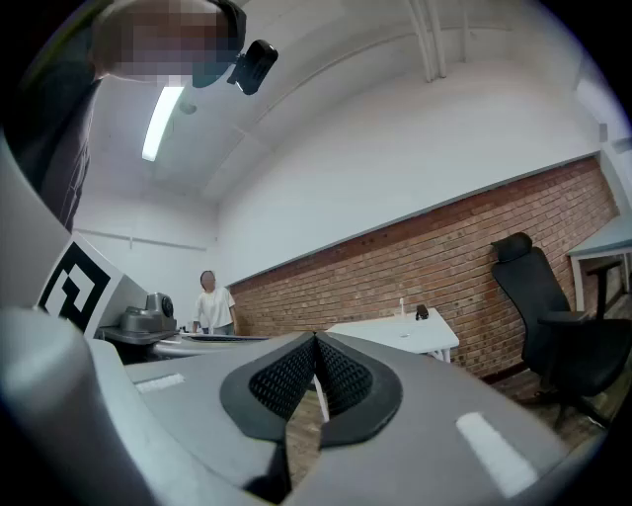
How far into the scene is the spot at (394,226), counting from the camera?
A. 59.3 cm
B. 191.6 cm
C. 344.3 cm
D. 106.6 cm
D
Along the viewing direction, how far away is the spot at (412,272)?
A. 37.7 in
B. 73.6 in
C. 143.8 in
A
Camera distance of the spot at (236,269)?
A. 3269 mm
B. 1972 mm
B
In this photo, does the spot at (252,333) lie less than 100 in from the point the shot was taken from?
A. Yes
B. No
A
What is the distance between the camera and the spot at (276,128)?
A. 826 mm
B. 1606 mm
B
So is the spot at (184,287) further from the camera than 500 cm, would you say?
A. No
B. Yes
A
